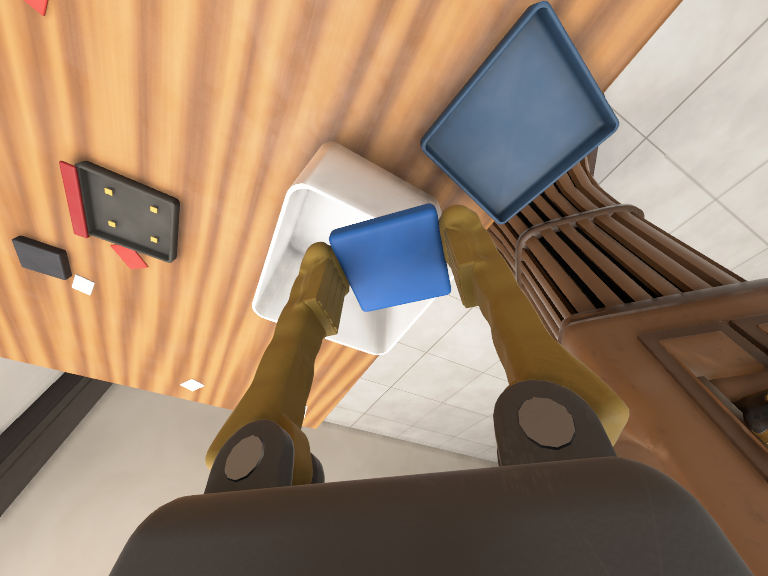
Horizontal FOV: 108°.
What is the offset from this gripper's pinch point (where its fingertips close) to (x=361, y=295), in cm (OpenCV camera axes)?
(-1.5, 2.1, 1.0)

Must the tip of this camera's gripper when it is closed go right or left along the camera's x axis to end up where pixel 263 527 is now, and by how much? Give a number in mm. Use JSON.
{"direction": "left", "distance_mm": 21}

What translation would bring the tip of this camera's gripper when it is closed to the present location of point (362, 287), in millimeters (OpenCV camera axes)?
(-14, 17, 6)

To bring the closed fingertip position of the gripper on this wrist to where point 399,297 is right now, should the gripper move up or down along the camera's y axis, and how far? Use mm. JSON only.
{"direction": "down", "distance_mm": 22}

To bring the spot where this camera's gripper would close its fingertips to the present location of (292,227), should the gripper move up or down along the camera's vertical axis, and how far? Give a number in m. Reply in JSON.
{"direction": "up", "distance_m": 0.057}

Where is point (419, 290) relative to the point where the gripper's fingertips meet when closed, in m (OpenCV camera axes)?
(0.015, 0.019, 0.008)

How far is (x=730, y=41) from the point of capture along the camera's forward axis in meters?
0.79

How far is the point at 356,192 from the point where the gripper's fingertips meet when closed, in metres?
0.12

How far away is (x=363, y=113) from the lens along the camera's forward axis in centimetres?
29.5

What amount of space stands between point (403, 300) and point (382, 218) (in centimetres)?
4.6

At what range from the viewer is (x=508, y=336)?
0.232 feet

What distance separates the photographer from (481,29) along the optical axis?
25.2 centimetres

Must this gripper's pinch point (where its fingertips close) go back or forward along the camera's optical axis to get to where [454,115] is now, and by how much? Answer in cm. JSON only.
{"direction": "forward", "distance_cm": 15.8}

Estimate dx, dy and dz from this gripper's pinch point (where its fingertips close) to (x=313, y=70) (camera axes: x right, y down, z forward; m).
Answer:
(-0.072, -0.196, 0.137)

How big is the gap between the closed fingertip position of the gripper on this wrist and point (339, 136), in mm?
237

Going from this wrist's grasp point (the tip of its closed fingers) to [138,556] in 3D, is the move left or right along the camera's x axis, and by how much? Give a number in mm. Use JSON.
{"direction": "left", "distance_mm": 41}

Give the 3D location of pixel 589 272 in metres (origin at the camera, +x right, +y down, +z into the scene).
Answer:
(0.361, -0.027, 0.486)

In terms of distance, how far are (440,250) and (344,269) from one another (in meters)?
0.05

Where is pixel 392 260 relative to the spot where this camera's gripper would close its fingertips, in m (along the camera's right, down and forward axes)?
(0.001, 0.004, -0.004)

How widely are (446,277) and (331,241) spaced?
58 millimetres
